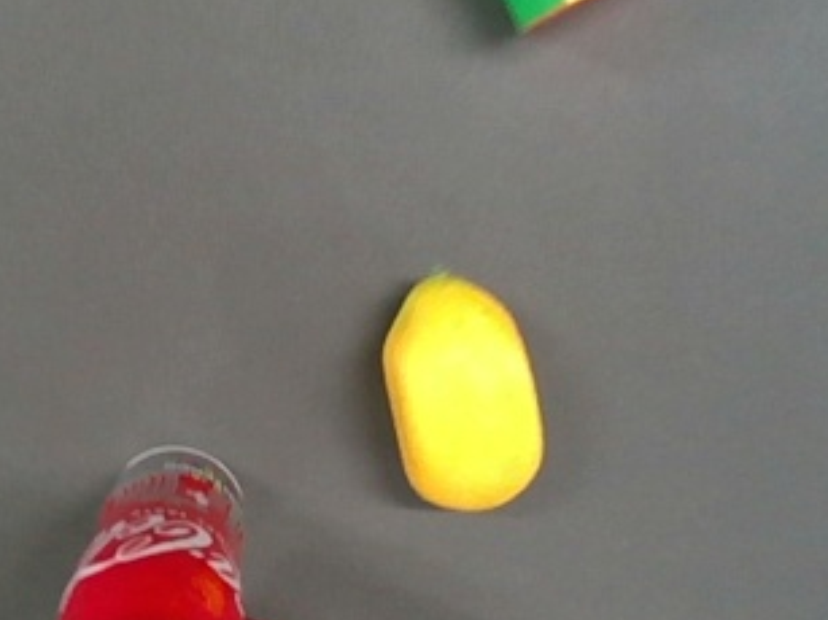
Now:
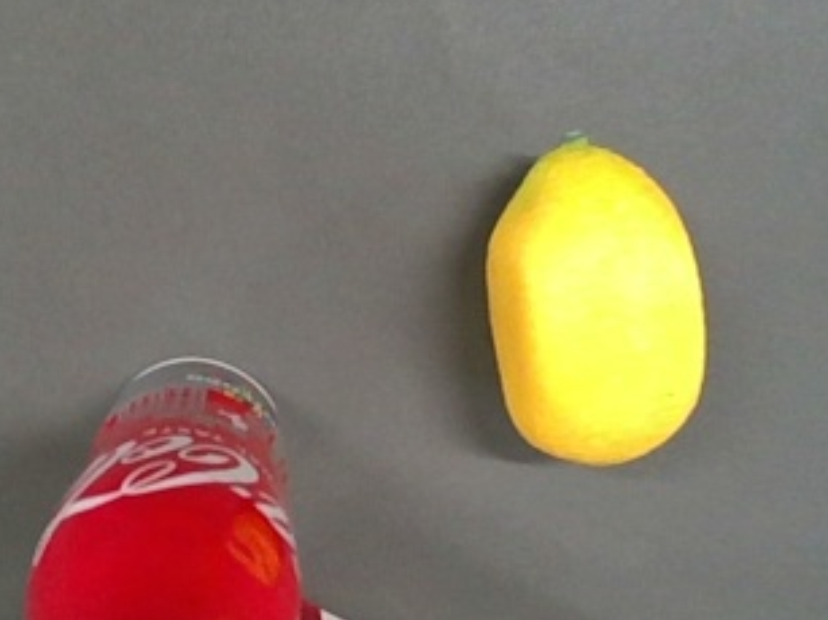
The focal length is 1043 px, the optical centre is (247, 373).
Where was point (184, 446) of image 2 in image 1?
[158, 523]
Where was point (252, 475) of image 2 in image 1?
[206, 541]
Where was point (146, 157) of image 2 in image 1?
[125, 299]
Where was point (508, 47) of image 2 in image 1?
[389, 201]
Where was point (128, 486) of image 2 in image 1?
[120, 555]
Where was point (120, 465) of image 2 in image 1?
[115, 539]
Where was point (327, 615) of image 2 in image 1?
out of view
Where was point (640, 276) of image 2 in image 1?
[486, 373]
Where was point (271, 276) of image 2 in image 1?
[223, 381]
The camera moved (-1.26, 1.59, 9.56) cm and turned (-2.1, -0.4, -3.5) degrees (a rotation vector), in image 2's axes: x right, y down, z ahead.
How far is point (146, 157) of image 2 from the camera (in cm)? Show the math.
Same point in image 1: (125, 299)
Lens distortion: small
Without the rotation = (125, 299) rotated by (2.1, 0.4, 3.5) degrees = (138, 253)
Parallax in y = 253 - 157 = 96 px
Pixels from centre = 253 - 373 = -120 px
Depth = (focal length * move down - pixels from centre * move ahead) / parallax = (1043 * 1.59 - (-120) * 9.56) / 96 = (1658.37 - (-1147.2)) / 96 = 2805.57 / 96 = 29.2 cm
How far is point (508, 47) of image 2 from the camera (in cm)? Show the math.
Same point in image 1: (389, 201)
Lens distortion: small
Without the rotation = (389, 201) rotated by (2.1, 0.4, 3.5) degrees = (409, 171)
Parallax in y = 171 - 47 = 124 px
Pixels from centre = 171 - 373 = -202 px
Depth = (focal length * move down - pixels from centre * move ahead) / parallax = (1043 * 1.59 - (-202) * 9.56) / 124 = (1658.37 - (-1931.12)) / 124 = 3589.49 / 124 = 28.9 cm
